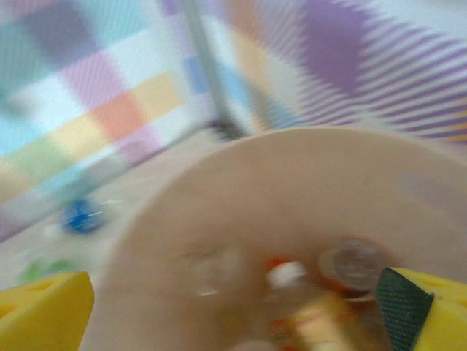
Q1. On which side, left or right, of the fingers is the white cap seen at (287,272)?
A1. right

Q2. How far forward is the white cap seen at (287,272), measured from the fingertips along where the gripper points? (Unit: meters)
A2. ~0.144m

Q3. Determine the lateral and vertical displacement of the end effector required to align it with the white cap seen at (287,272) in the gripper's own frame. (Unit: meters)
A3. right by 0.055m, then down by 0.137m

